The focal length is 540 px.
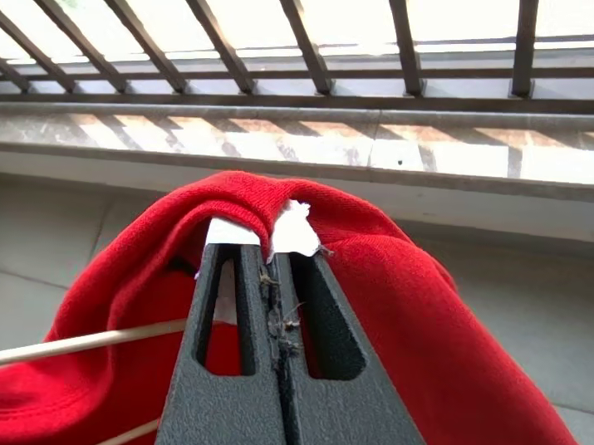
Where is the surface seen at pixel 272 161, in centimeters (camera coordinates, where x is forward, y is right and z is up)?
(82.5, -4.0, 9.3)

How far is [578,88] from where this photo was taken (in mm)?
680

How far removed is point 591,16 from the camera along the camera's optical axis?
0.677 metres

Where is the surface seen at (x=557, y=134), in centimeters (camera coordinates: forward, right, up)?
(69.2, 30.3, 10.4)

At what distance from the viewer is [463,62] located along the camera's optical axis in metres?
0.706

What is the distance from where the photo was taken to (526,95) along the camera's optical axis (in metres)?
0.704

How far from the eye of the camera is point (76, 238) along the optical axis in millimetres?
1280

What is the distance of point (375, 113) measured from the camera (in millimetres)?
793

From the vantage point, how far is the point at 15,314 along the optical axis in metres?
1.268

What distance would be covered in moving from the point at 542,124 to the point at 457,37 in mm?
149

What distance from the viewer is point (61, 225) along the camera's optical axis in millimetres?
1316

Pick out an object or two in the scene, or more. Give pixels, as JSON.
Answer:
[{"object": "white label", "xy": [293, 236]}]
